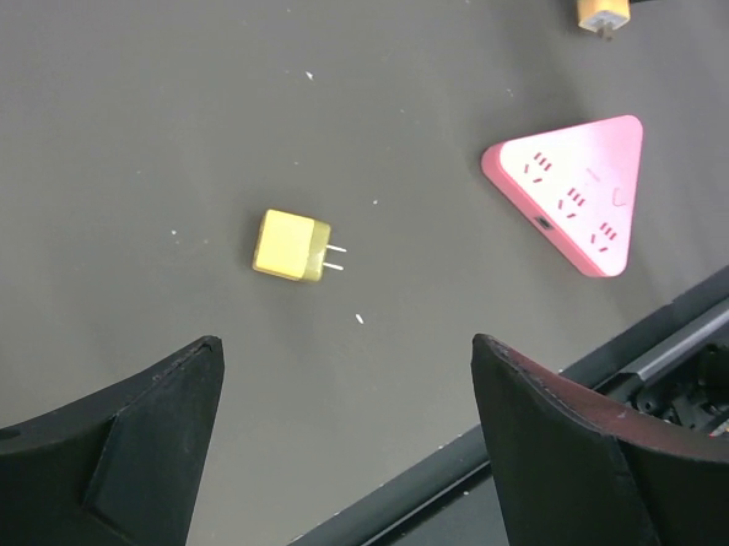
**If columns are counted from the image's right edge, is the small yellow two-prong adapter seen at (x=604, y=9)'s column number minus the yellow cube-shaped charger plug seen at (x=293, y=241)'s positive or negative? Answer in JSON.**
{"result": "negative"}

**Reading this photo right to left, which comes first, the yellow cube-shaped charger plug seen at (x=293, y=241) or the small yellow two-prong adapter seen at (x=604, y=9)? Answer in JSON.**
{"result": "the small yellow two-prong adapter"}

